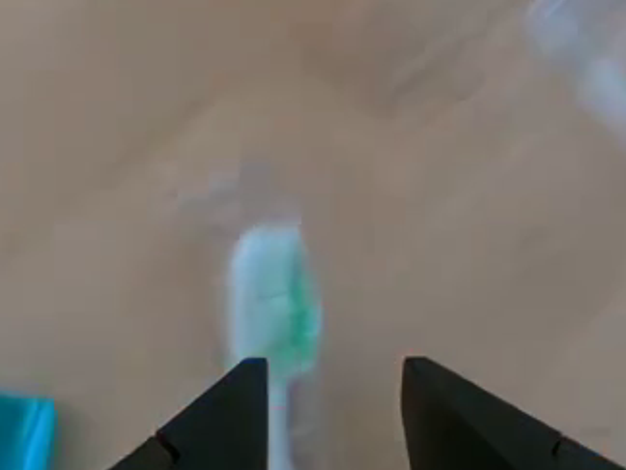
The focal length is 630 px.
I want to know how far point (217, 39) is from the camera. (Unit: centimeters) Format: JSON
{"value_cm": 14.1}

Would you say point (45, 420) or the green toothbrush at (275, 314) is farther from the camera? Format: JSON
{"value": "green toothbrush at (275, 314)"}

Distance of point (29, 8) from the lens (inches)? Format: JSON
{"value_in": 5.5}

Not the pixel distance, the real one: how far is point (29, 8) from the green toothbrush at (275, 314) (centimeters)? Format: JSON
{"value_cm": 8.9}

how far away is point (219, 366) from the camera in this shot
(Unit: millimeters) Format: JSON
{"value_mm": 122}

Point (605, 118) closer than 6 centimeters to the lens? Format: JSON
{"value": false}

